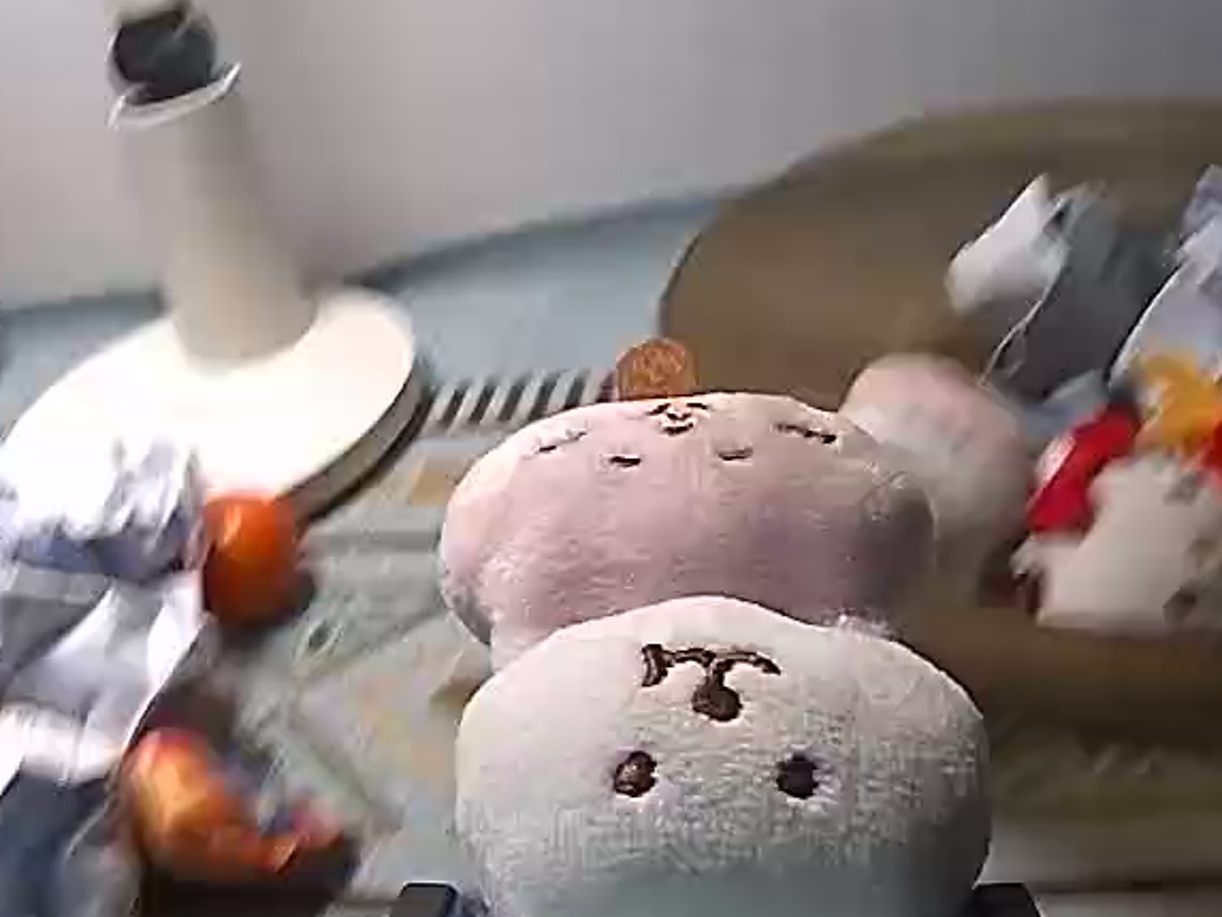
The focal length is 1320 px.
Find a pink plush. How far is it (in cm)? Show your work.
Pixel: (773, 502)
Edge pixels: (443, 545), (922, 491)
Span in the image = √((922 − 443)² + (545 − 491)²) = 482 px
True span ≈ 5.3 cm
Depth = focal length × true span ÷ span in the image = 1320 × 5.3 ÷ 482 = 14.5 cm
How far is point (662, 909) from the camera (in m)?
0.105
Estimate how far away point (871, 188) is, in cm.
39.8
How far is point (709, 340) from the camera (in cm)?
34.1
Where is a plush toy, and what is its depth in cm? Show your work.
Pixel: (679, 781)
Edge pixels: (457, 801), (985, 785)
Span in the image = √((985 − 457)² + (801 − 785)²) = 528 px
True span ≈ 4.7 cm
Depth = focal length × true span ÷ span in the image = 1320 × 4.7 ÷ 528 = 11.8 cm
